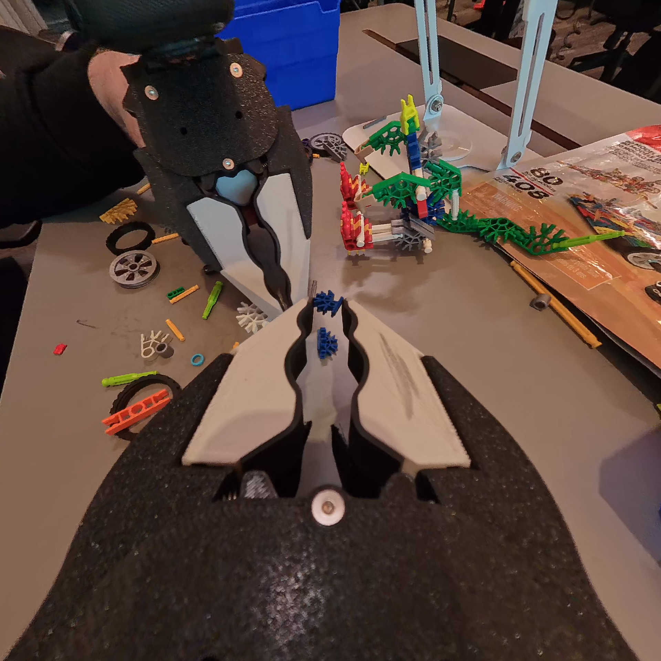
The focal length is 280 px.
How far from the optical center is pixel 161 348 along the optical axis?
0.687 feet

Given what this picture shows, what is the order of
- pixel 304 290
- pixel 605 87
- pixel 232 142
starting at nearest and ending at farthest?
1. pixel 232 142
2. pixel 304 290
3. pixel 605 87

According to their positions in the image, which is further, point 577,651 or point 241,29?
point 241,29

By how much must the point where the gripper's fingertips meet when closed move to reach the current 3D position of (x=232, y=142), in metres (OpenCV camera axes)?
(-0.055, -0.090, 0.001)

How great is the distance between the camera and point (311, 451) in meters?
0.170

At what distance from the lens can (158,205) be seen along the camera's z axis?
15.8 cm

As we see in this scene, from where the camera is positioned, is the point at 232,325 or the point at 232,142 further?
the point at 232,325

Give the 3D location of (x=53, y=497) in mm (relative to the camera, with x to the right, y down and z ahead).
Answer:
(-164, 99, 165)

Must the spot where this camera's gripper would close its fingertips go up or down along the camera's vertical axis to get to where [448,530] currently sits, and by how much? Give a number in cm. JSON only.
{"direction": "down", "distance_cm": 5.0}

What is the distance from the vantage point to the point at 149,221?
297mm

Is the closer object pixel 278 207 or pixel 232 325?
pixel 278 207

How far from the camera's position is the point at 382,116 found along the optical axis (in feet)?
1.281

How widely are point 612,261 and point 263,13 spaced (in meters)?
0.439

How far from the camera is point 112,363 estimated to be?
21.1 cm

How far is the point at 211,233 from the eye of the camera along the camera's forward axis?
6.66 inches

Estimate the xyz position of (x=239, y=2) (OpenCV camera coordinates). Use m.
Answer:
(-0.145, -0.519, 0.439)

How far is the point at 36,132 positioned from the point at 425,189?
31.3 cm

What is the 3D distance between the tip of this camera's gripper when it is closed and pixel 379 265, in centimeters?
11.2

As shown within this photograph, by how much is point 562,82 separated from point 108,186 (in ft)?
2.052

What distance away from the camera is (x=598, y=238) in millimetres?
190

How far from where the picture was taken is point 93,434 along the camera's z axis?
7.20 inches

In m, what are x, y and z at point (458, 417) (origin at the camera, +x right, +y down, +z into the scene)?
(0.034, 0.023, 0.074)

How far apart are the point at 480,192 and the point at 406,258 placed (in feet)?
0.352

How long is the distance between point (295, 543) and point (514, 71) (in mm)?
667

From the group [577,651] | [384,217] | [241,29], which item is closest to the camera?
[577,651]

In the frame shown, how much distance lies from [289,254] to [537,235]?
19.6 cm

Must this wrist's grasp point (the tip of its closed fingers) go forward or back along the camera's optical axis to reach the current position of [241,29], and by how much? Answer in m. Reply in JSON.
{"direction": "forward", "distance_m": 0.169}
